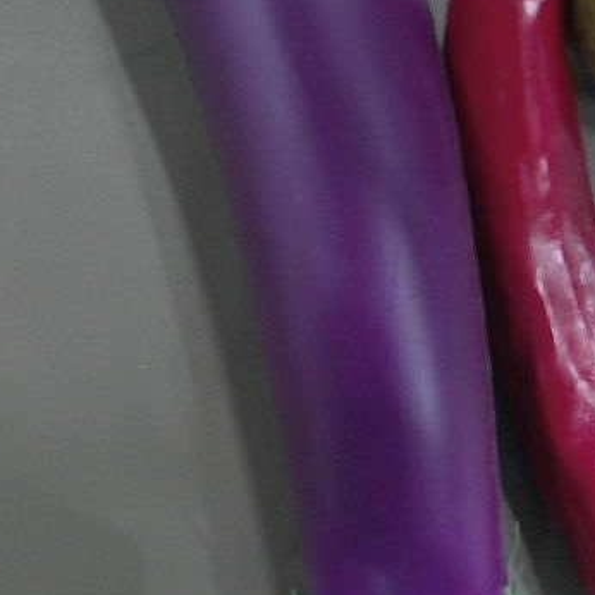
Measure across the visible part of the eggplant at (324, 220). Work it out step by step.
Real size ≈ 3.9 cm
Edges: (245, 243), (464, 182)
Size in the image = √((464 − 245)² + (243 − 182)²) = 227 px
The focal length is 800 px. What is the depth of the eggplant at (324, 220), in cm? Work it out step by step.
Distance = focal length × real size ÷ size in the image = 800 × 3.9 ÷ 227 = 13.7 cm
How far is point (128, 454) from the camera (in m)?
0.157
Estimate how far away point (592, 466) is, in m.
0.152
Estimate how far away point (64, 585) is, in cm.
15.7
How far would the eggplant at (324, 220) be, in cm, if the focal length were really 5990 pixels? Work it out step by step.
Distance = focal length × real size ÷ size in the image = 5990 × 3.9 ÷ 227 = 102.9 cm
